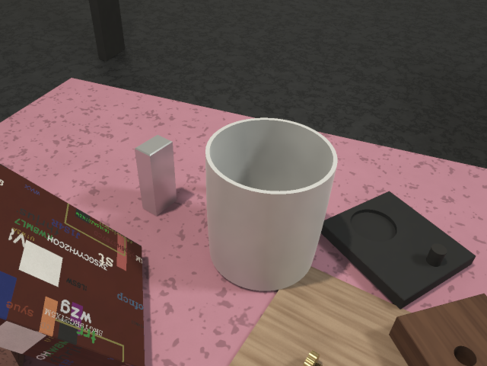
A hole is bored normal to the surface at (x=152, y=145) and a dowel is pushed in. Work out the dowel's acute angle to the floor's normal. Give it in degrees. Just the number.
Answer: 0
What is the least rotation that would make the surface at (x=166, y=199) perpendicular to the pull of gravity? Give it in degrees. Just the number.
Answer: 90
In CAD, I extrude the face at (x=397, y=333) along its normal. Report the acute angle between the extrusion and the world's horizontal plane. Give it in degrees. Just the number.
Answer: 0
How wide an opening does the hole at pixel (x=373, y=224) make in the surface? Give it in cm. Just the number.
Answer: 3.7
